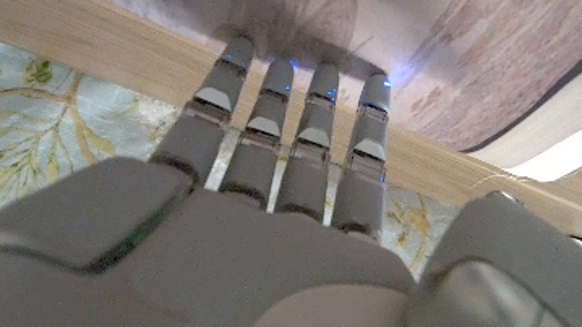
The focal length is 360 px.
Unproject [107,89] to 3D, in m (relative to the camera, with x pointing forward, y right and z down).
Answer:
(0.434, -0.206, -0.080)

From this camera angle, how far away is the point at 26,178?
1.332 feet

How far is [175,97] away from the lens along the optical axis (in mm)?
425

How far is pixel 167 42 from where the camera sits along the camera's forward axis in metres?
0.30

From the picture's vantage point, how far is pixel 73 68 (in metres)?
0.42

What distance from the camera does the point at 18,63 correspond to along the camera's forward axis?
1.377 ft

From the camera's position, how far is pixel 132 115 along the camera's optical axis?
1.441 ft

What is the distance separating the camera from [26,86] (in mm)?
418

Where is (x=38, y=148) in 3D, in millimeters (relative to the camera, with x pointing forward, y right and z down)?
(412, -261, -17)

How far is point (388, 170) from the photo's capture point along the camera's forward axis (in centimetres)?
47.9

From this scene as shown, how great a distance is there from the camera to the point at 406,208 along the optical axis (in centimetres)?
51.7

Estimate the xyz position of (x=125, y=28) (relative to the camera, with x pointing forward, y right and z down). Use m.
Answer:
(0.301, -0.131, -0.102)
